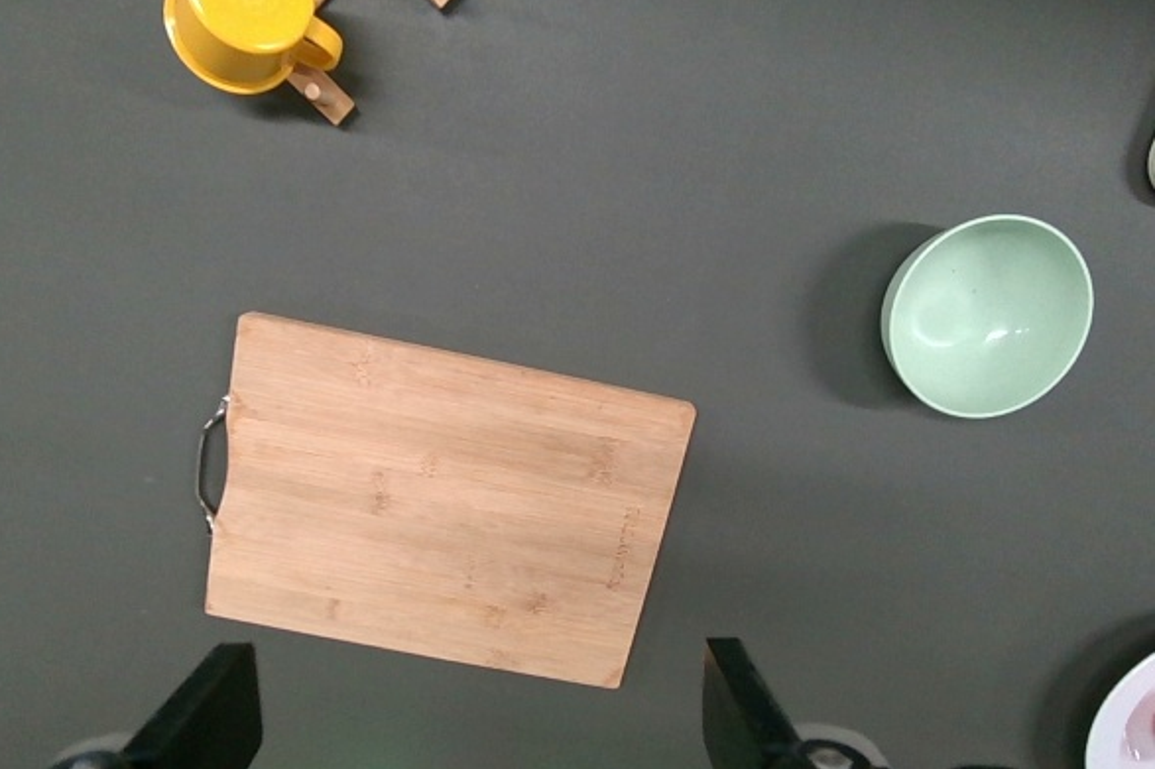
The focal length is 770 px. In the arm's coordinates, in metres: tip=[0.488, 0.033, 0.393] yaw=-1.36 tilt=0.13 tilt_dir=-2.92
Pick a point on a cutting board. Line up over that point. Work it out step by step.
Cutting board: at (449, 496)
Where the gripper would land: (516, 368)
Gap right in the image ≈ -0.052 m
Gap up in the image ≈ -0.096 m
Image right, in the arm's axes = (cos(yaw), sin(yaw)) = (cos(-1.36), sin(-1.36)) = (0.209, -0.978)
Image up, in the arm's axes = (-sin(yaw), cos(yaw)) = (0.978, 0.209)
Move = gap right × image right + gap up × image up = -0.052 × (0.209, -0.978) + (-0.096) × (0.978, 0.209) = (-0.105, 0.031) m
Target = tip + move = (0.488, 0.033) + (-0.105, 0.031) = (0.383, 0.064) m
Length of the move = √((-0.105)² + 0.031²) = 0.109 m
Lined up before moving (within 0.02 m)? 0.109 ≥ 0.02, so no
